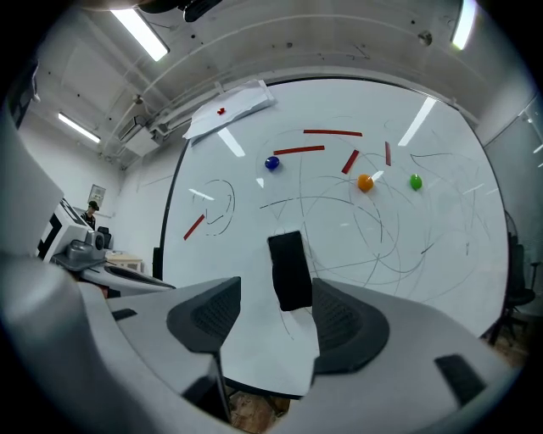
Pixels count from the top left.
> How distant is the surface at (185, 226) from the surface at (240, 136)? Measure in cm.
They're about 26.6 cm apart.
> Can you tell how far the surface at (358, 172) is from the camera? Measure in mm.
It's about 204 mm away.
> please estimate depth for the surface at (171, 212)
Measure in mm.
I'd estimate 302 mm.
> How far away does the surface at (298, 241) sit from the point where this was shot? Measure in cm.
17.8 cm, roughly.
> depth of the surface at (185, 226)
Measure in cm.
The surface at (185, 226) sits about 27.6 cm away.
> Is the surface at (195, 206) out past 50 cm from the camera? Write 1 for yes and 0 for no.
0
